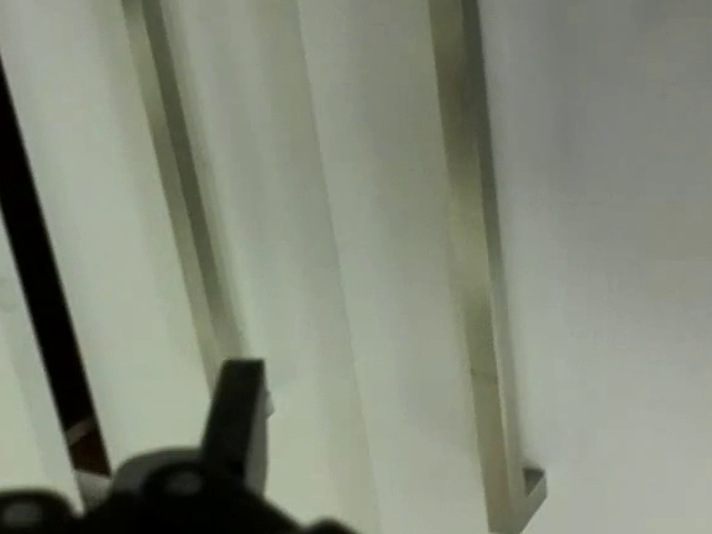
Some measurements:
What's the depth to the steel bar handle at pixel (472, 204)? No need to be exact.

Around 31 centimetres.

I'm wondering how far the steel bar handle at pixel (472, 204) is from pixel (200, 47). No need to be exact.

Around 18 centimetres.

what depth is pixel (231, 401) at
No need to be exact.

Around 14 centimetres.

